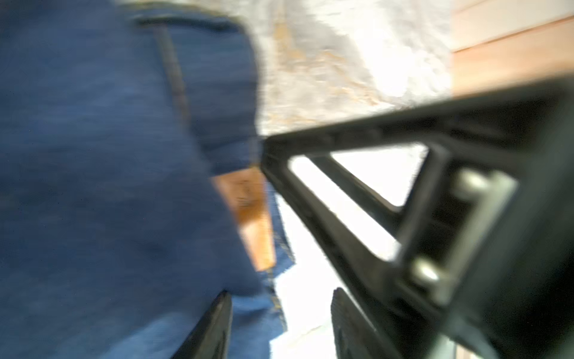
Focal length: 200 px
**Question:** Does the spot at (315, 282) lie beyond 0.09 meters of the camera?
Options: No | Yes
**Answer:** Yes

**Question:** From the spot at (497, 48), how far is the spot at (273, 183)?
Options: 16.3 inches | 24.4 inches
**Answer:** 16.3 inches

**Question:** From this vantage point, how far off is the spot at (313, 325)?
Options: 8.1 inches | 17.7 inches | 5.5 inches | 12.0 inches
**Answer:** 8.1 inches

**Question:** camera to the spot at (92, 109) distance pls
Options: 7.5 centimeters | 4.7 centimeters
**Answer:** 7.5 centimeters

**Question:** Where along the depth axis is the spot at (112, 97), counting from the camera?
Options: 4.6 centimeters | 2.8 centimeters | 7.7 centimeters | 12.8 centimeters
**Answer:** 7.7 centimeters

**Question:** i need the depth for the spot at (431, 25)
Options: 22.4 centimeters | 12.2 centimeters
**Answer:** 22.4 centimeters

